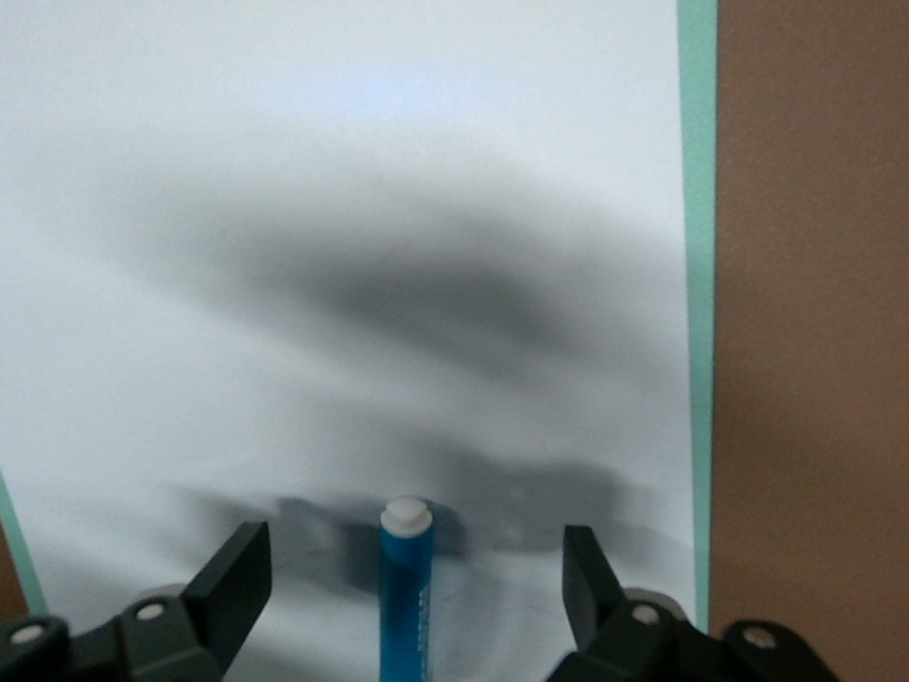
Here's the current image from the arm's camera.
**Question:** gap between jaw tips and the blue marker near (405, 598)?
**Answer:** Distance is 17 mm.

